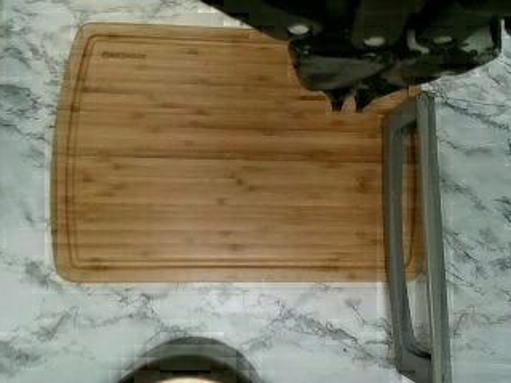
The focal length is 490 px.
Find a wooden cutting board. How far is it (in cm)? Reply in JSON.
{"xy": [216, 187], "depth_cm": 55.0}
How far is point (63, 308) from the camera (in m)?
0.529
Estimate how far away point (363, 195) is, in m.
0.560
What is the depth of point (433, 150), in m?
0.515
